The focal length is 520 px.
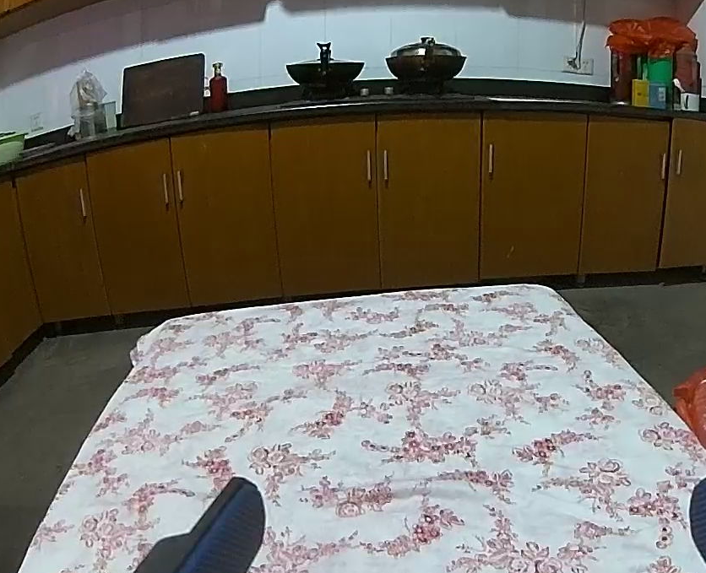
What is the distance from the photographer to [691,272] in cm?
203.3

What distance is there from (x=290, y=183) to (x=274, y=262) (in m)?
0.297

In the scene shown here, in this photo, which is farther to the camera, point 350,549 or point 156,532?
point 156,532

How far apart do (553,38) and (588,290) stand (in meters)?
1.236

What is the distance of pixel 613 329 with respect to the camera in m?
1.639

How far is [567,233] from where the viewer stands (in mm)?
1904

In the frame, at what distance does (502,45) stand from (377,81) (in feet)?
2.025

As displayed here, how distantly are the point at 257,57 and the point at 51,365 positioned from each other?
60.72 inches

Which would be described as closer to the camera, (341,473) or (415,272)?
(341,473)

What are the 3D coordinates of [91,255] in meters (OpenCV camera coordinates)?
(-1.060, -0.146, 1.896)

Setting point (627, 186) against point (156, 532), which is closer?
point (156, 532)

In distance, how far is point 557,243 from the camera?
192.0 centimetres

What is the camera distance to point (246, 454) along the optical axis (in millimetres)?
411

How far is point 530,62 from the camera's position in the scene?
2190 millimetres

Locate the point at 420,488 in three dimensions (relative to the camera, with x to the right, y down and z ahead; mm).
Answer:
(43, 141, 342)

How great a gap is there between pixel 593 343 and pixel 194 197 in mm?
1616

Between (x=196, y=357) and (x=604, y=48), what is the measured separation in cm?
242.4

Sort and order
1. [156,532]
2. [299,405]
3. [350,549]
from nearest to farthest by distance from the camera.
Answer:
[350,549], [156,532], [299,405]

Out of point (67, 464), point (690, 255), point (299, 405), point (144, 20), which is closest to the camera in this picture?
point (299, 405)

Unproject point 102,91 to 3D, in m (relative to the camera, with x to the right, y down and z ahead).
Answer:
(-1.189, -0.892, 2.069)

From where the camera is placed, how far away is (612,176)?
5.966ft

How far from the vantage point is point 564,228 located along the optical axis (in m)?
1.895

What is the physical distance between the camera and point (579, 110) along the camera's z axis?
1.741 m
